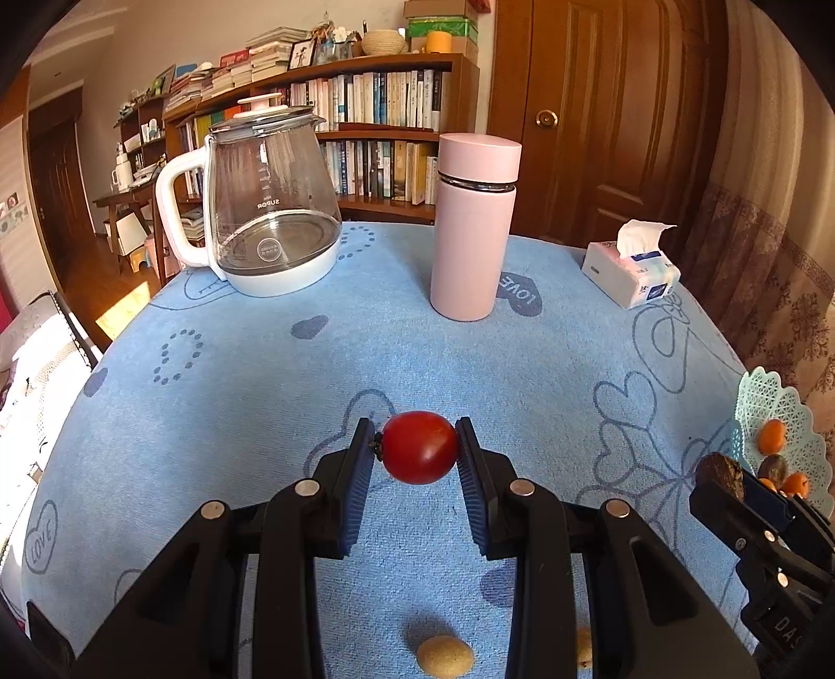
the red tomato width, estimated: 3.0 cm
